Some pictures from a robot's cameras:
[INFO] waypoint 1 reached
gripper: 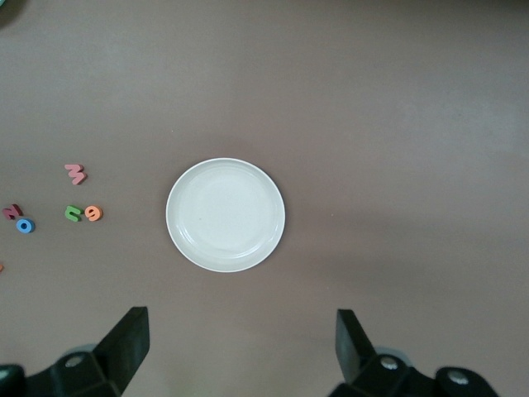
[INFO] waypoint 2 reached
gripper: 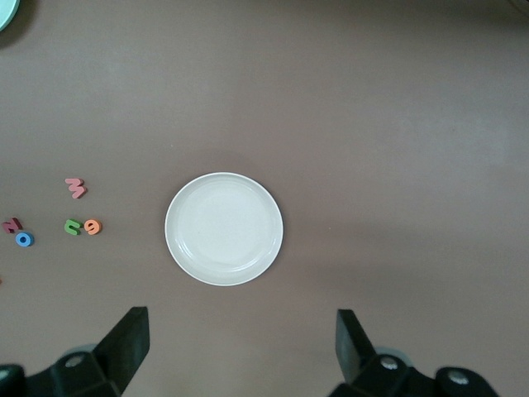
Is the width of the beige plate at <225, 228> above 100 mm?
yes
